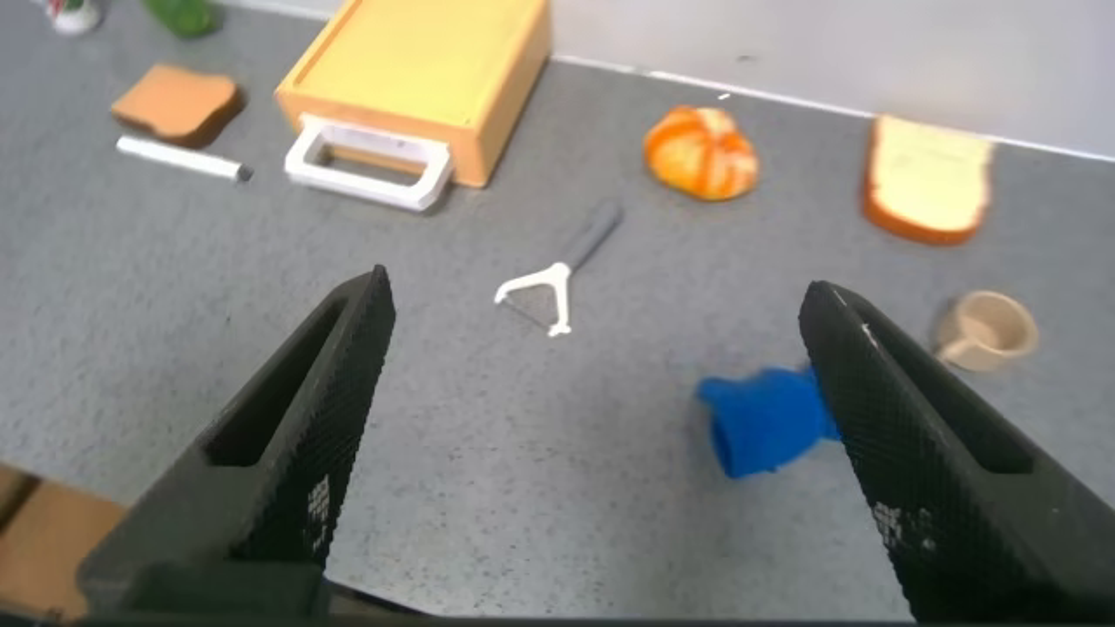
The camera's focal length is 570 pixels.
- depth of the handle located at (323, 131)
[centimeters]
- 52.7 centimeters
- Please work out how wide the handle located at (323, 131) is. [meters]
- 0.066 meters
